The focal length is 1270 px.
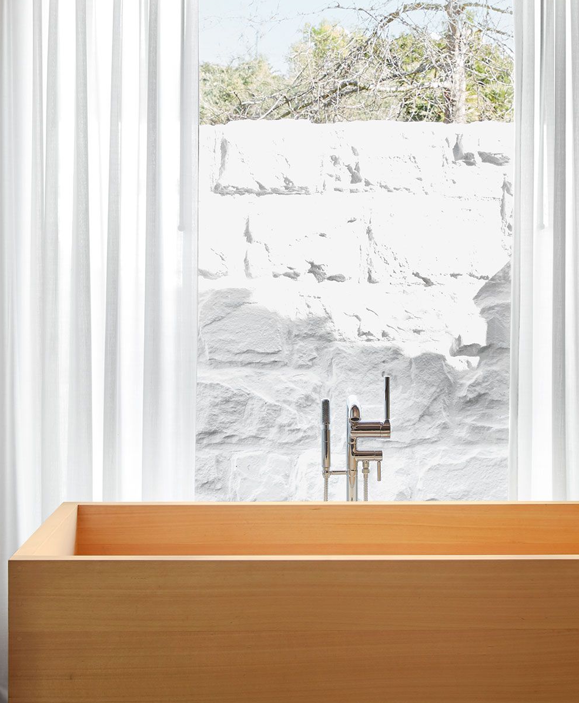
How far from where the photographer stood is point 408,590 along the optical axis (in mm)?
2972

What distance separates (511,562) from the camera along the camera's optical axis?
2953 millimetres

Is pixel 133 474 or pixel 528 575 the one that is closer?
pixel 528 575

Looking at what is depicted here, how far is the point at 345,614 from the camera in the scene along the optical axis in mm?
2981

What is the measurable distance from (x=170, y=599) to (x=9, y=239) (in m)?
1.43

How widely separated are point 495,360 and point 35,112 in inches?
64.8

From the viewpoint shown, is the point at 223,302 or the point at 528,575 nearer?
the point at 528,575

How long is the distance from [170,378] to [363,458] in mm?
647

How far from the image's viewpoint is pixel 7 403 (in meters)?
3.95

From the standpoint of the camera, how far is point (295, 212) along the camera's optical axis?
4117 mm

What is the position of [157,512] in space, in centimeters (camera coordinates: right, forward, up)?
(-38, 368, -46)

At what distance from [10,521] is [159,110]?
134cm

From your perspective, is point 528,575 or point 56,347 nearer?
point 528,575

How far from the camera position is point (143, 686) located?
3.02 meters

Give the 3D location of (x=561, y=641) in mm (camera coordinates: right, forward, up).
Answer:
(636, 2945, -679)

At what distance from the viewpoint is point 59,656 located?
3034 millimetres

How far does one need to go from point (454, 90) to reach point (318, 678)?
2.00 metres

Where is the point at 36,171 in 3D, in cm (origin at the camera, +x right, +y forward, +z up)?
(-77, 396, 55)

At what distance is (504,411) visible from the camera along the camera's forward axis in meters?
4.12

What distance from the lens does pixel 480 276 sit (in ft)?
13.4

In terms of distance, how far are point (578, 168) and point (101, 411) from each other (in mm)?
1650
